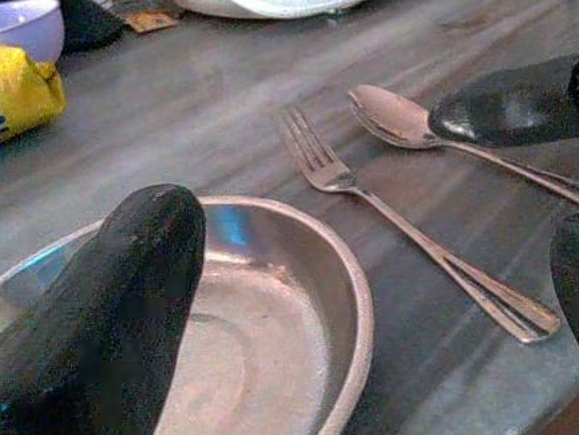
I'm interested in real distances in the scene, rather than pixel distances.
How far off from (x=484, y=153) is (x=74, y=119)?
30.4 cm

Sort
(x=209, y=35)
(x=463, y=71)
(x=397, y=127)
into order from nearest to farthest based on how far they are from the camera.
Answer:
(x=397, y=127), (x=463, y=71), (x=209, y=35)

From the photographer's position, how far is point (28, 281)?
22.2 centimetres

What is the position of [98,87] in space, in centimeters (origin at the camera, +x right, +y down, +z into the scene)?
(-16.2, -11.1, 47.0)

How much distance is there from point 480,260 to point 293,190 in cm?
10.7

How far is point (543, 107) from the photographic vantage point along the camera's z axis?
0.203 meters

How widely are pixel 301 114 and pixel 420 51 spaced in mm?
126

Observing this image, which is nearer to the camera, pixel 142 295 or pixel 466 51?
pixel 142 295

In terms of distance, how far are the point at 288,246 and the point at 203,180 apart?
10.7 centimetres

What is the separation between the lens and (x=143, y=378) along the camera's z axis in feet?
0.248

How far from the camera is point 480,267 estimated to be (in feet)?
0.702

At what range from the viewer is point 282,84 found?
406 mm

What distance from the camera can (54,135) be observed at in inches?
15.82

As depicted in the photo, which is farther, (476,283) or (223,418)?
(476,283)

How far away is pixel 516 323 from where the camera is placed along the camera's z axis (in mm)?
188

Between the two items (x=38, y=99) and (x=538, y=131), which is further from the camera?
(x=38, y=99)

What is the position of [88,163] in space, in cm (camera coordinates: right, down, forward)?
(-12.7, -3.5, 35.5)

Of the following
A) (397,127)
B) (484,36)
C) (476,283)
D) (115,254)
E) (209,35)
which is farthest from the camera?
(209,35)

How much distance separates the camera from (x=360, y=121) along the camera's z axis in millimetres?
316

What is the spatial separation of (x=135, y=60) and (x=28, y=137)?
0.146 meters

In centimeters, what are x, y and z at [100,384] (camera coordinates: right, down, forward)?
(-2.1, 1.9, 6.4)

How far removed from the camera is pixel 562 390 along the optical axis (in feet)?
0.555

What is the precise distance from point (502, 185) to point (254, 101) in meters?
0.198
